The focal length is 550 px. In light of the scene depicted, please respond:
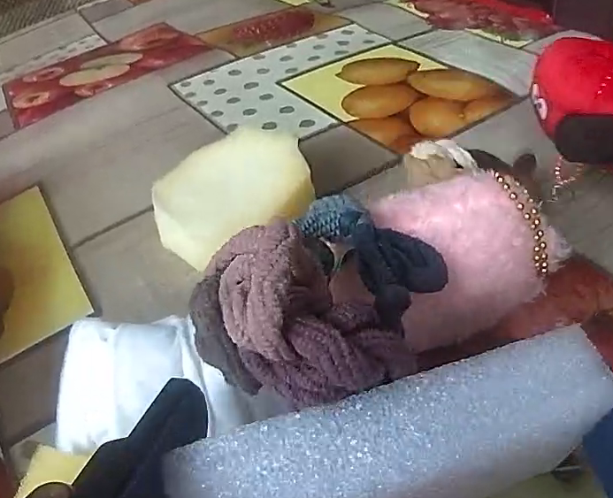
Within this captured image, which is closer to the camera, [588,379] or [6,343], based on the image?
[588,379]

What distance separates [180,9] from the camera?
491mm

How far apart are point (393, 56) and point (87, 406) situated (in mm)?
309

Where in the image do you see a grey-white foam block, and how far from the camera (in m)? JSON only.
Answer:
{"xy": [392, 461], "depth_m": 0.087}

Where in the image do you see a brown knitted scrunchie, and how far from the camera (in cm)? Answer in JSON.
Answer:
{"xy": [286, 328], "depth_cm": 9.3}

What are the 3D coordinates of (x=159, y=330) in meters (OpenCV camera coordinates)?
(-0.040, 0.022, 0.143)

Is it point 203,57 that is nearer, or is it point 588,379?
point 588,379

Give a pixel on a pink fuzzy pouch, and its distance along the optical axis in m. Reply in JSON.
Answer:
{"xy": [471, 249], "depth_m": 0.137}

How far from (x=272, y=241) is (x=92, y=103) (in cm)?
29.8

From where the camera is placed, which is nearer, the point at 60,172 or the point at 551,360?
the point at 551,360

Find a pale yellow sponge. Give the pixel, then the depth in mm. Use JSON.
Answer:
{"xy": [233, 195], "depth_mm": 209}

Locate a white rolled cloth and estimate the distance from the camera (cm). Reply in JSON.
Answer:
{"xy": [126, 372], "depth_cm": 13.5}

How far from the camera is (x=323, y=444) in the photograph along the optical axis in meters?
0.090

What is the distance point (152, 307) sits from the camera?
20.1cm

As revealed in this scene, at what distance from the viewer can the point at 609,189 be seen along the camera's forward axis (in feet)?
0.746

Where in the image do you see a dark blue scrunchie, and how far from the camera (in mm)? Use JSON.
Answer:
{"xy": [392, 266], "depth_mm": 121}

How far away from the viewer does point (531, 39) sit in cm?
36.3

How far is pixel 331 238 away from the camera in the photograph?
12.5cm

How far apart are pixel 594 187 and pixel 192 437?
0.698 ft

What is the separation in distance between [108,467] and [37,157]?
270 mm

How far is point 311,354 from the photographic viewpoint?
91 mm

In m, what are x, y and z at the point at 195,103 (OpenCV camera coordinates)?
(-0.070, -0.090, 0.327)

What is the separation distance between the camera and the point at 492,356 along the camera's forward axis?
9.9cm
